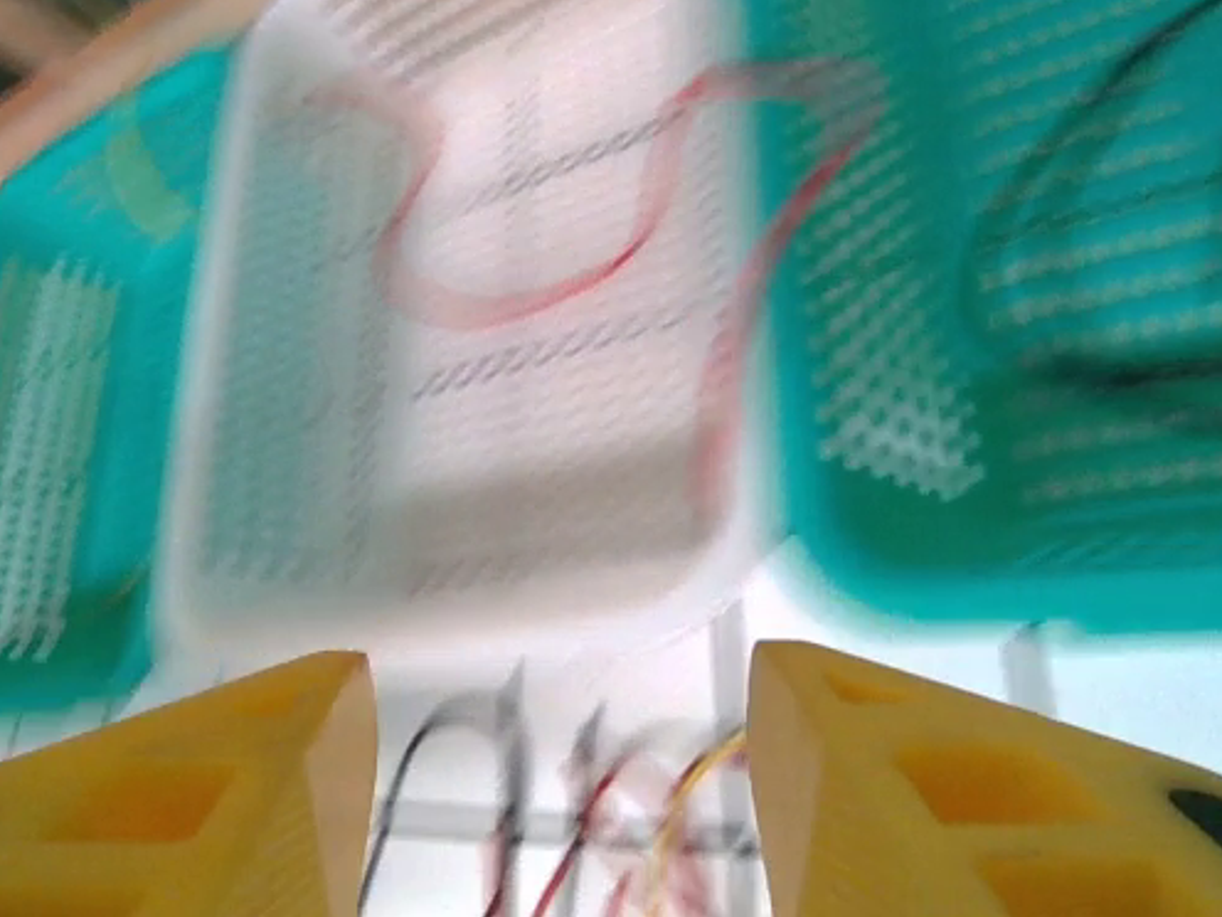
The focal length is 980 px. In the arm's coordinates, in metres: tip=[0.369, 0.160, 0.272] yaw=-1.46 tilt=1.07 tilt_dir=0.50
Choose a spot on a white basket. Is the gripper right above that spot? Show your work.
White basket: pixel (405, 489)
Going straight down, the gripper lands at: (1073, 788)
Error right in the picture ~ -0.260 m
Error up in the picture ~ 0.144 m
Picture right, in the arm's axes = (cos(yaw), sin(yaw)) = (cos(-1.46), sin(-1.46)) = (0.111, -0.994)
Picture up, in the arm's axes = (-sin(yaw), cos(yaw)) = (0.994, 0.111)
Move = error right * picture right + error up * picture up = -0.260 * (0.111, -0.994) + 0.144 * (0.994, 0.111) = (0.114, 0.274) m
New position = tip + move = (0.369, 0.160) + (0.114, 0.274) = (0.483, 0.434) m
Length of the move = sqrt(0.114**2 + 0.274**2) = 0.297 m
Lined up (within 0.02 m)? 0.297 >= 0.02, so no
